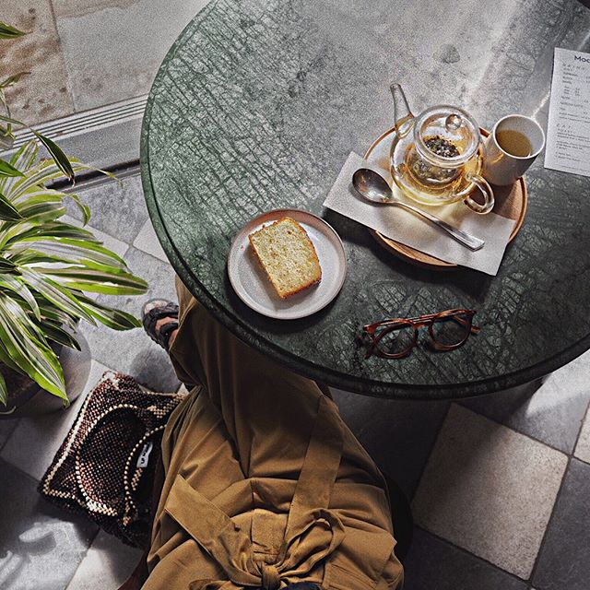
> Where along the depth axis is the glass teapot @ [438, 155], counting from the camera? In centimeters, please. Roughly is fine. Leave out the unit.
124
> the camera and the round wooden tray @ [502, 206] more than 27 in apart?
yes
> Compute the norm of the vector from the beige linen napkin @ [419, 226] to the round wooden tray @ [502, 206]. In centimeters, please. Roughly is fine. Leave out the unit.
11
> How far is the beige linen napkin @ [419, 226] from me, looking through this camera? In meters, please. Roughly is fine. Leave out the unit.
1.25
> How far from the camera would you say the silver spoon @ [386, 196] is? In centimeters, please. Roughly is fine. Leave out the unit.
126
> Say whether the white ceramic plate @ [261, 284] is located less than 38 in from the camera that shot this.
no
